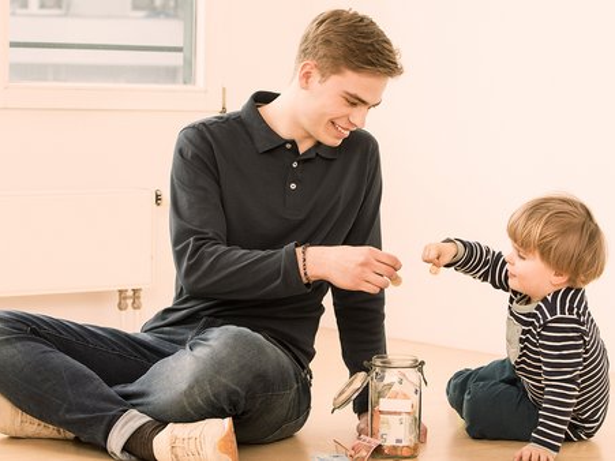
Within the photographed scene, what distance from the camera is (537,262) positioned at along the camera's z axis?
91.5 inches

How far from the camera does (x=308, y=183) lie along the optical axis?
92.4 inches

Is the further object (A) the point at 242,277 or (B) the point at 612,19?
(B) the point at 612,19

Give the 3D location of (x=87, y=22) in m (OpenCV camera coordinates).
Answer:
(-0.60, -0.57, 3.62)

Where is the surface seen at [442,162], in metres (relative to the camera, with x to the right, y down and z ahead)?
(0.37, -0.18, 3.62)

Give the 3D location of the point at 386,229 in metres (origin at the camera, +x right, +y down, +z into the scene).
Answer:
(0.22, 0.00, 3.75)

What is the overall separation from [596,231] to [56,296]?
67.2 inches

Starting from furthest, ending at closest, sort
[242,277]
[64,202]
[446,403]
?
[64,202] > [446,403] > [242,277]

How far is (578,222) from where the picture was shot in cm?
230

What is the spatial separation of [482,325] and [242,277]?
148cm

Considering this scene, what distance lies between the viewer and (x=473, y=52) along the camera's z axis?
3530mm

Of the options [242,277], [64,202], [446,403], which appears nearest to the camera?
[242,277]

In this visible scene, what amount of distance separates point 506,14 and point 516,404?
1341 mm

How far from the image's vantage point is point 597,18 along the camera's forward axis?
10.7 feet

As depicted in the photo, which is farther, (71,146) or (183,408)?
(71,146)

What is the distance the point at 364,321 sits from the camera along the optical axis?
2.41m

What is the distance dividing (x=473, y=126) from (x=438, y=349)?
0.60m

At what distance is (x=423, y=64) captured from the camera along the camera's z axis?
3.64 metres

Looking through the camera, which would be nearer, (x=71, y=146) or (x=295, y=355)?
(x=295, y=355)

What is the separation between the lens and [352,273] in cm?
211

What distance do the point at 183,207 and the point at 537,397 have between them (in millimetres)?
730

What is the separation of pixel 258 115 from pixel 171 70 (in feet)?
4.75

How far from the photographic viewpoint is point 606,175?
328 centimetres
